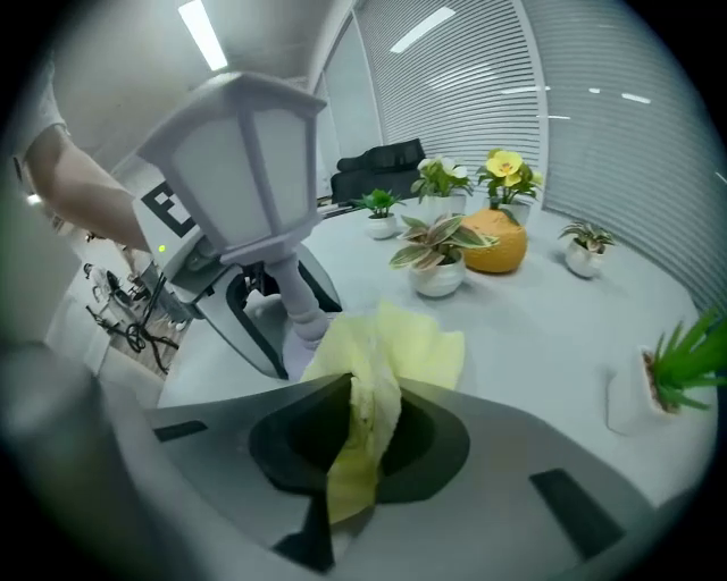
Which is closer to where the photo was taken from, the spot at pixel (503, 372) or the spot at pixel (235, 269)? the spot at pixel (503, 372)
What's the straight distance from the spot at pixel (235, 269) over to the spot at pixel (443, 220) (millimeters)? 189 millimetres
farther from camera: the spot at pixel (243, 162) than the spot at pixel (432, 293)? no
How far off is the spot at pixel (301, 413) from whoever took this picture (millimeters)? 58 millimetres
For this image, determine the depth of the spot at pixel (240, 237). Give it in millimeters. 57 millimetres
